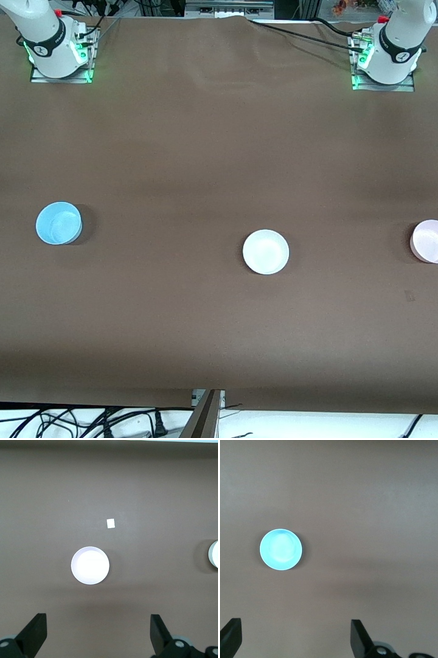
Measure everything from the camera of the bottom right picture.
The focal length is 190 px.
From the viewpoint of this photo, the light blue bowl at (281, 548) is 572 mm away.
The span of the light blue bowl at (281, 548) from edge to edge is 124 mm.
